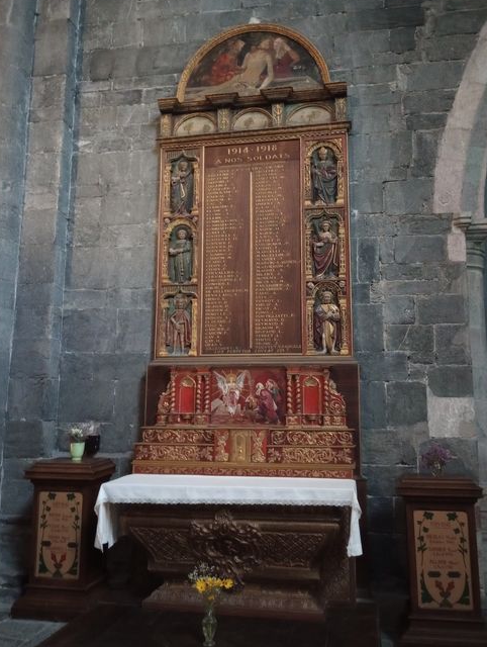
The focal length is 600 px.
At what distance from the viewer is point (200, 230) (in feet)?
18.4

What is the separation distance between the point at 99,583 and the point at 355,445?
2.35 meters

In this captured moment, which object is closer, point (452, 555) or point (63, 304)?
point (452, 555)

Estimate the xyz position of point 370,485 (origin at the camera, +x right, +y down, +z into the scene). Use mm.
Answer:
(1065, 1362, 5007)

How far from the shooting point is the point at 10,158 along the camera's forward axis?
5.76m

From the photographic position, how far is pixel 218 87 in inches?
229

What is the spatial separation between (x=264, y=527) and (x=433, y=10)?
4.84m

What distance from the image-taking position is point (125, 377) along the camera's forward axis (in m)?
5.58

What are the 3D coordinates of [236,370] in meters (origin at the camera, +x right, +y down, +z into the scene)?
(-0.06, 0.41, 5.27)

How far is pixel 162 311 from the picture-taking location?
5.55 m

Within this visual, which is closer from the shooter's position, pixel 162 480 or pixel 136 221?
pixel 162 480

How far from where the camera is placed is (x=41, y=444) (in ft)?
17.7

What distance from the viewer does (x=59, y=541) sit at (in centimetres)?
467

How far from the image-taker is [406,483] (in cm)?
419

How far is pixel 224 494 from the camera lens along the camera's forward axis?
4.18 metres

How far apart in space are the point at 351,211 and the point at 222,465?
2.52 metres

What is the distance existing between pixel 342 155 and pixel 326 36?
128 cm

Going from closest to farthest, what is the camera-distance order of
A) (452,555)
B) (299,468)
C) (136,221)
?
(452,555)
(299,468)
(136,221)

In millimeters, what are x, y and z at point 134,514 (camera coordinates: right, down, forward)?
(-793, 1392, 4381)

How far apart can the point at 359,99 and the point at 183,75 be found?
5.65ft

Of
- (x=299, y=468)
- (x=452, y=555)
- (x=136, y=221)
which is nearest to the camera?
(x=452, y=555)

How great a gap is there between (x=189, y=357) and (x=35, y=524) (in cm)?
184

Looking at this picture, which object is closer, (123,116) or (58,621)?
(58,621)
